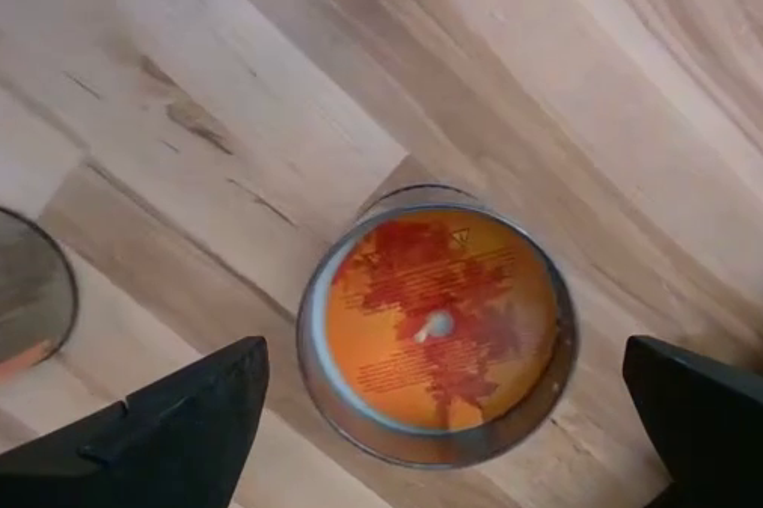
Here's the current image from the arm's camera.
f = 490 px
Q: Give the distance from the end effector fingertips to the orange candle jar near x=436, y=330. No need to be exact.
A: 4 centimeters
